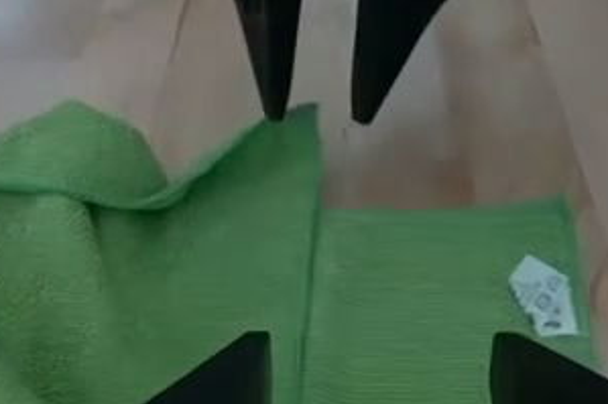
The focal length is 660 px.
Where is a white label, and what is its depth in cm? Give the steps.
Position in the image: (543, 297)
Edges: (523, 256), (568, 334)
Size in pixels = √((568 − 523)² + (334 − 256)²) = 90 px
Real size ≈ 3.3 cm
Distance from the camera = focal length × real size / size in pixels = 660 × 3.3 / 90 = 24.2 cm
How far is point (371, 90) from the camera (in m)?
0.269
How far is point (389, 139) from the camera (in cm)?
29.0
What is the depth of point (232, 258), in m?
0.252
